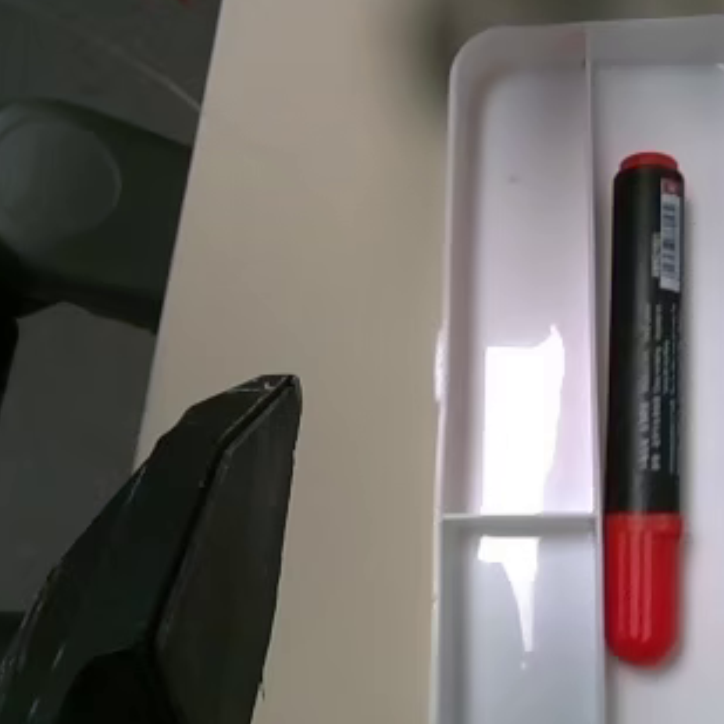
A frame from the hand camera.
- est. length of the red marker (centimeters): 12
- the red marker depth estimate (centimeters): 22
